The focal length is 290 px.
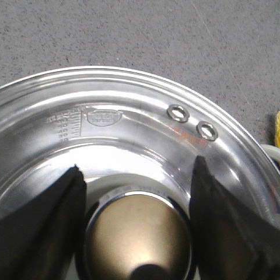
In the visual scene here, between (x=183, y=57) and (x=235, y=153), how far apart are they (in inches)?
9.28

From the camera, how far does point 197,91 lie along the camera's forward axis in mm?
388

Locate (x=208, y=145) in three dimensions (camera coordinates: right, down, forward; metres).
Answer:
(0.052, 0.004, 0.217)

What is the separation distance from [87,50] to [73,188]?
309 millimetres

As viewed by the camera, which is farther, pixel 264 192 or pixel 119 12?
pixel 119 12

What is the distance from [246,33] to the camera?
17.98 inches

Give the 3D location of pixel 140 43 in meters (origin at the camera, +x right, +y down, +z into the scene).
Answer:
(0.000, -0.137, 0.401)

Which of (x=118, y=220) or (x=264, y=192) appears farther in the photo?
(x=264, y=192)

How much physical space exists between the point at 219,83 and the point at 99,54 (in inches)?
6.79

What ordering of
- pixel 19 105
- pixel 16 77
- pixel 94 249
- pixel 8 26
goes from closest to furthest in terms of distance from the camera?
1. pixel 94 249
2. pixel 19 105
3. pixel 16 77
4. pixel 8 26

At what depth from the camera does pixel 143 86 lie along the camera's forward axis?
208 mm

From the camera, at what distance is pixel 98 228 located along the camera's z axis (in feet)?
0.33

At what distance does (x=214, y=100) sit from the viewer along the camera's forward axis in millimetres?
389

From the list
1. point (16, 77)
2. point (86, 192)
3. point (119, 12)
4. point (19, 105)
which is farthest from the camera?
point (119, 12)

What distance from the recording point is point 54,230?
8.4 centimetres

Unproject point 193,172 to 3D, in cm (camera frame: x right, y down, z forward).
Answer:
(2.3, 1.4, 12.3)

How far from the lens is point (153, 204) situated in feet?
0.34

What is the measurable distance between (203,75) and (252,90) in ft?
0.24

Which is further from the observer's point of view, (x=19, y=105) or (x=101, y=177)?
(x=101, y=177)

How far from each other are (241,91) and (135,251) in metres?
0.36

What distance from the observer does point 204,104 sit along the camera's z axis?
0.683 feet

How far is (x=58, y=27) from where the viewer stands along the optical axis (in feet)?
1.25
